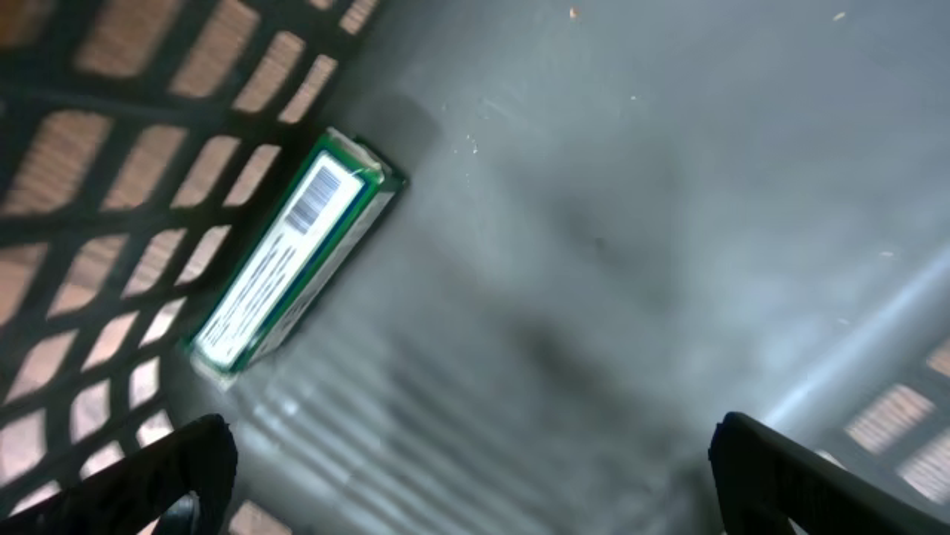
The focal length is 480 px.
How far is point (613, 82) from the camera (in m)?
0.176
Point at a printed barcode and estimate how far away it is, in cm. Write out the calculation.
Pixel: (305, 213)
Opposite edges: (294, 228), (332, 173)
Size in the image = √((332 − 294)² + (228 − 173)²) = 67 px
Real size ≈ 2.3 cm
Depth = focal length × real size ÷ size in the image = 480 × 2.3 ÷ 67 = 16.5 cm
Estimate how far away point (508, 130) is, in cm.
18.3
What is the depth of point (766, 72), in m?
0.171
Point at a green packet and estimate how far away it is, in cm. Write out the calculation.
Pixel: (345, 186)
Opposite edges: (200, 371), (370, 150)
Size in the image = √((370 − 200)² + (371 − 150)²) = 279 px
Real size ≈ 9.8 cm
Depth = focal length × real size ÷ size in the image = 480 × 9.8 ÷ 279 = 16.9 cm
